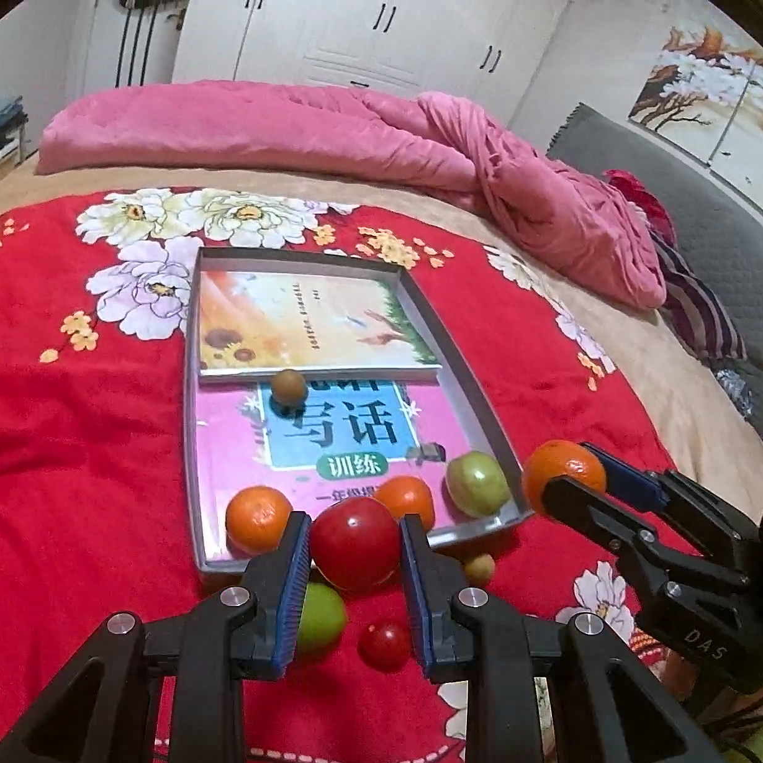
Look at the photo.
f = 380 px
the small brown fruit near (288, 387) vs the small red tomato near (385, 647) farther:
The small brown fruit
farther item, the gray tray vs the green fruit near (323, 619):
The gray tray
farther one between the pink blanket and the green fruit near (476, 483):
The pink blanket
